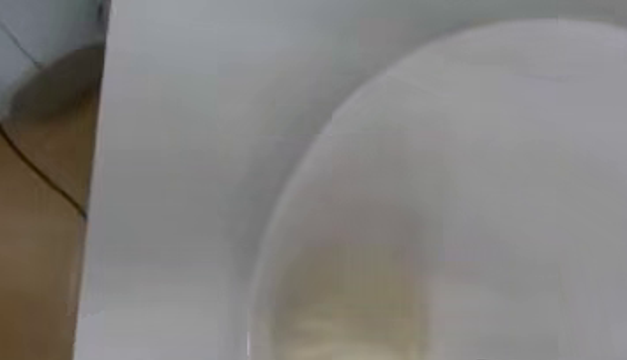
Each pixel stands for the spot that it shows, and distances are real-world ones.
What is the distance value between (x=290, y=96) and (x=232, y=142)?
0.125ft

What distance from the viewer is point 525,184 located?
1.015 ft

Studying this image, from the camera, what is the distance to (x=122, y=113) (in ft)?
0.983

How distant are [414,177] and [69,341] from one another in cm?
93.1

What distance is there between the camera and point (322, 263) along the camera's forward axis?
29.2 centimetres

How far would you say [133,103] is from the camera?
0.985 feet

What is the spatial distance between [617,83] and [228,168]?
0.205 metres

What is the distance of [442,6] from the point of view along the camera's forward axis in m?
0.316

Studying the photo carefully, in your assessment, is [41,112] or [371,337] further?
[41,112]

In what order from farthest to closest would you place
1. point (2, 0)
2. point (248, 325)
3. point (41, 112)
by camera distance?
point (41, 112)
point (2, 0)
point (248, 325)

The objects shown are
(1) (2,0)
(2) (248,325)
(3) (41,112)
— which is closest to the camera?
(2) (248,325)

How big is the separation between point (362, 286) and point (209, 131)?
0.112 metres

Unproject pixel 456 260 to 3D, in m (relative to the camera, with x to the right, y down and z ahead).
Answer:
(0.077, 0.043, 0.306)

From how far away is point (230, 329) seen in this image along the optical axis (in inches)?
11.79

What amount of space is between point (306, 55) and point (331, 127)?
50 mm

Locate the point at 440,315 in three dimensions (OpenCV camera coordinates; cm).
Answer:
(6.8, 7.2, 30.4)

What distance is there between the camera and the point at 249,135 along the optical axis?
0.305 metres

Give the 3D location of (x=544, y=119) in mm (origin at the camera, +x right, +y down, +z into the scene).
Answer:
(122, -32, 306)

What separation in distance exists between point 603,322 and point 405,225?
127mm

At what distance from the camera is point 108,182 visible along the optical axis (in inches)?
11.71

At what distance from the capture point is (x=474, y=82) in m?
0.295

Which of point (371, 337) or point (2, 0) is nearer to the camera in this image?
point (371, 337)

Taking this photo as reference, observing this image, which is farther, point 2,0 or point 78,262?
point 78,262
